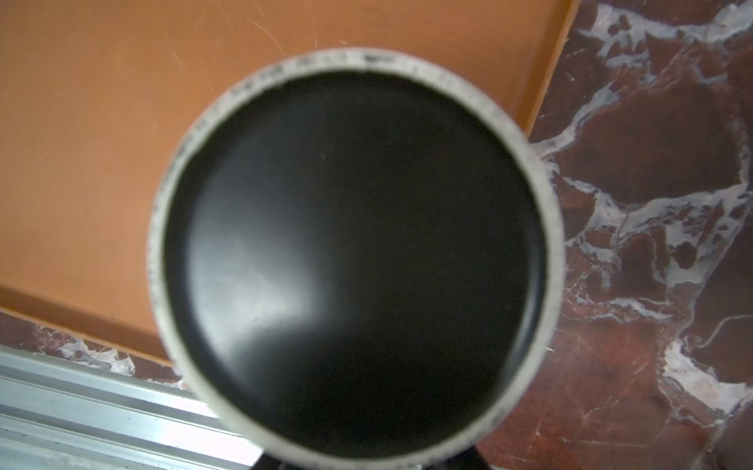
To center the tray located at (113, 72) on the gripper's axis, what sideways and vertical motion is required?
A: right by 13.0 centimeters, then down by 9.8 centimeters
B: left by 13.0 centimeters, then down by 9.8 centimeters
C: right by 13.0 centimeters, then up by 9.8 centimeters
D: left by 13.0 centimeters, then up by 9.8 centimeters
-> D
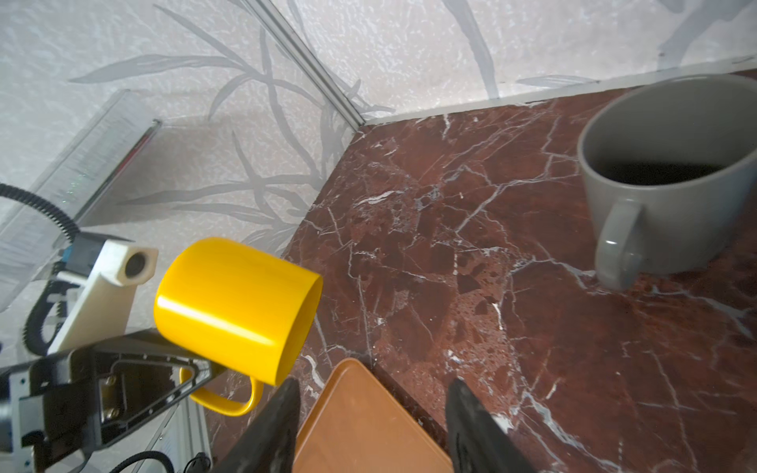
To center the gray mug located at (668, 145) on the gripper's axis, what sideways and vertical motion is required?
A: right by 21.5 centimeters, then up by 5.8 centimeters
B: left by 21.5 centimeters, then up by 5.8 centimeters
C: left by 21.5 centimeters, then down by 5.8 centimeters
D: right by 21.5 centimeters, then down by 5.8 centimeters
-> A
